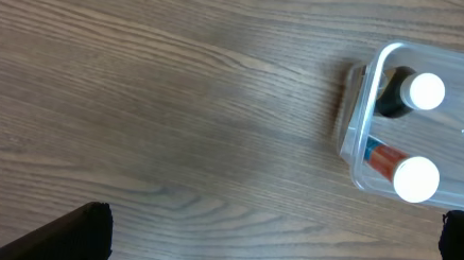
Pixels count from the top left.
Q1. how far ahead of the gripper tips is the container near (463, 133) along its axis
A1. 10.6 in from the fingertips.

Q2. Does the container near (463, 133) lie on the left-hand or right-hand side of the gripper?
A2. Looks like right.

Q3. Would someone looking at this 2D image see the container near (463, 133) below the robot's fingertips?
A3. No.

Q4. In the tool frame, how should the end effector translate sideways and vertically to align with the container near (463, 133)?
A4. It's 8.6 in to the right and 5.4 in down in the gripper's frame.

